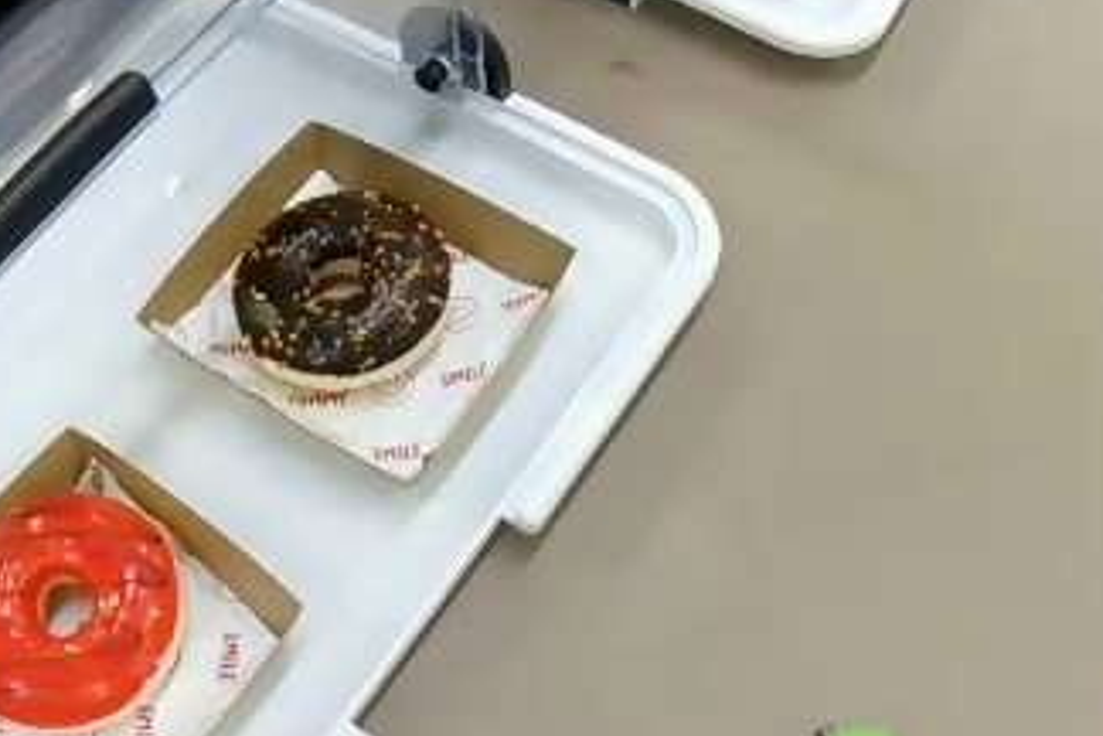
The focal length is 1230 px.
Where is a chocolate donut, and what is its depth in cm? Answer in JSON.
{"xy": [345, 284], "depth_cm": 51.8}
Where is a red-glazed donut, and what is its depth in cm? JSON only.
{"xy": [49, 679], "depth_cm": 43.6}
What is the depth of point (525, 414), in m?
0.505
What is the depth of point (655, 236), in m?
0.537
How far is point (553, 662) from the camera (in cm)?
47.1
